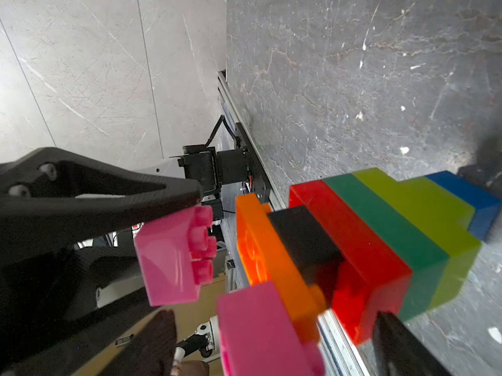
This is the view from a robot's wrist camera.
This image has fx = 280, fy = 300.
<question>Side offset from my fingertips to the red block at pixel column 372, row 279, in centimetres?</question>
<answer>right: 3.4</answer>
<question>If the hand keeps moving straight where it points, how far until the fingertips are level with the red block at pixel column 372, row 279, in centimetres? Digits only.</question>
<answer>1.1</answer>
